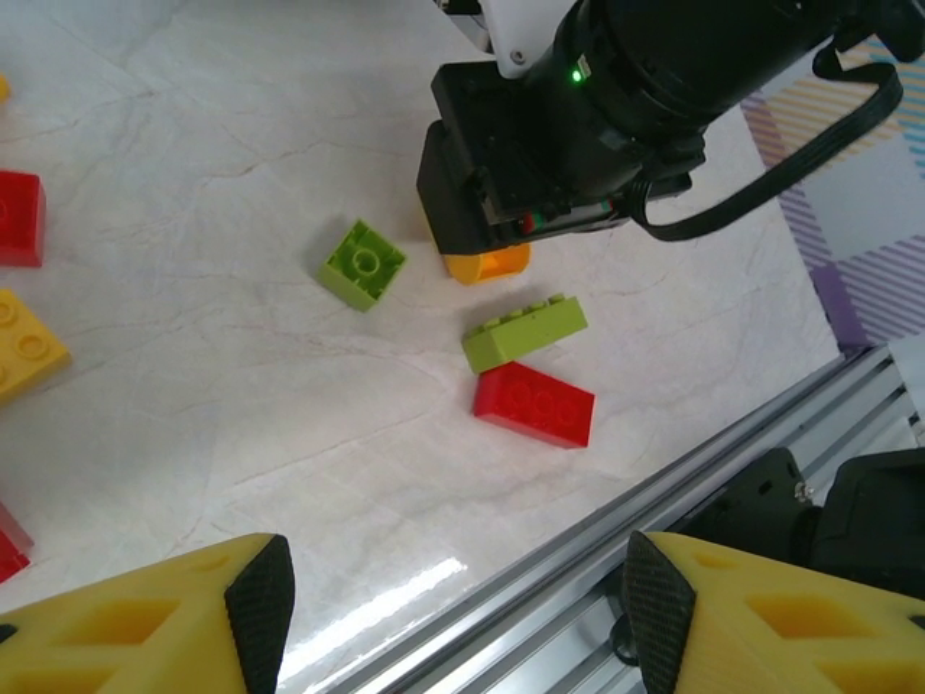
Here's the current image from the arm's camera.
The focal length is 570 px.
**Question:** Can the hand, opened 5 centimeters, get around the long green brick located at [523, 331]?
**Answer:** Yes.

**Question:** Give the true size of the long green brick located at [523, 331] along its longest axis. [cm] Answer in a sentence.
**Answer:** Measured along its longest side, the long green brick located at [523, 331] is about 7.0 centimeters.

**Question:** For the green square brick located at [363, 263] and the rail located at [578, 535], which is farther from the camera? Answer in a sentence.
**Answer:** From the camera's viewpoint, the farther of the green square brick located at [363, 263] and the rail located at [578, 535] is the rail.

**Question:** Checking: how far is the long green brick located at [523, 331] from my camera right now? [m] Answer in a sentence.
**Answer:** In camera coordinates, the long green brick located at [523, 331] has a depth of 0.298 meters.

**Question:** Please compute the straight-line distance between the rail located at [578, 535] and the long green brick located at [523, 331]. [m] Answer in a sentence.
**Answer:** The rail located at [578, 535] and the long green brick located at [523, 331] sit about 0.124 meters from each other.

